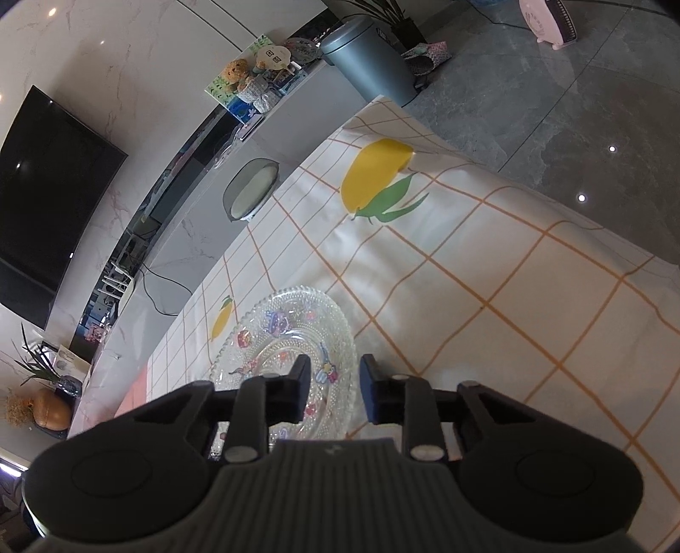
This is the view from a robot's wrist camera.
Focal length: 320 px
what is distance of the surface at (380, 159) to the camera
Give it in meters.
approximately 0.249 m
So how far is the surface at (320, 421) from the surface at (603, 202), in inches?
approximately 25.5 in
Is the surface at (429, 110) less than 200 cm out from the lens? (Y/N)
Y
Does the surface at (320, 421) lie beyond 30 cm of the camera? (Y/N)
N
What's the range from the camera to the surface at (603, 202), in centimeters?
approximately 44.3 cm
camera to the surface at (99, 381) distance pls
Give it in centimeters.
approximately 143.0 cm
